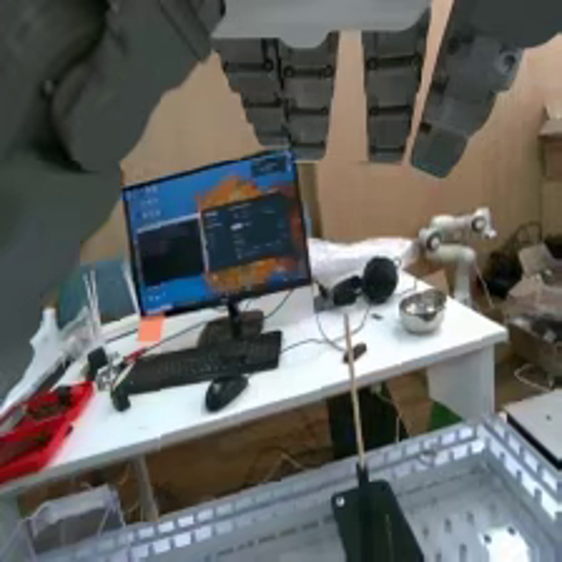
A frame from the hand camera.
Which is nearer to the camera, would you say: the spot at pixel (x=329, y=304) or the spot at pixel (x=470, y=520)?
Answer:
The spot at pixel (x=470, y=520).
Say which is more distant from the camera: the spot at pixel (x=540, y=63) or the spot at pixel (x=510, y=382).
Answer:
The spot at pixel (x=540, y=63).
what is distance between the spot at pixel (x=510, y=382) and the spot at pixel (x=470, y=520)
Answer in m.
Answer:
Around 2.01m.
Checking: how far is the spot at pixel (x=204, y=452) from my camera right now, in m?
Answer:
Around 1.93m.
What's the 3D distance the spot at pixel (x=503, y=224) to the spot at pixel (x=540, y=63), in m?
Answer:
Around 0.97m.
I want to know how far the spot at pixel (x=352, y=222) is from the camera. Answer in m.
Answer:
Around 2.63m.
